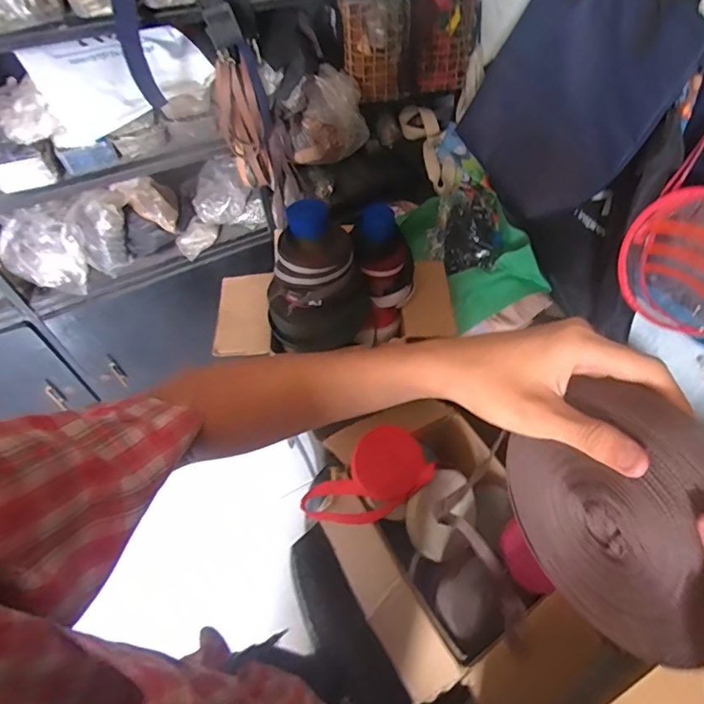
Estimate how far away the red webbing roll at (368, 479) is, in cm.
90.0
